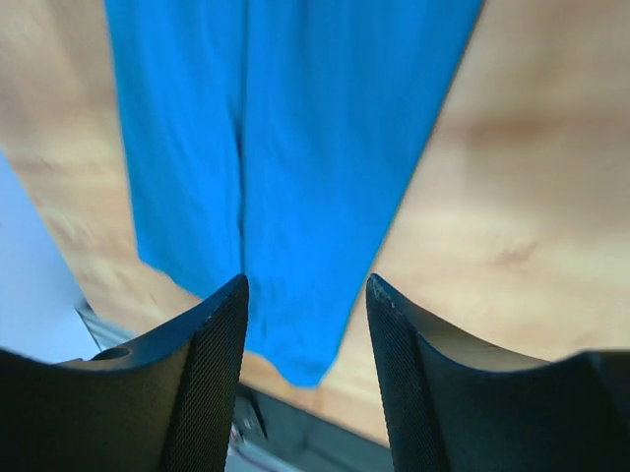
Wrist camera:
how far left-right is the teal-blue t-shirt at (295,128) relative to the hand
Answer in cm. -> left: 0.7 centimeters
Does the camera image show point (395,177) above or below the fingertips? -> above
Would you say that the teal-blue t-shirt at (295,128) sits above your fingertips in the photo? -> yes
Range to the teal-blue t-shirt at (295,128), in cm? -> 21.1 centimeters
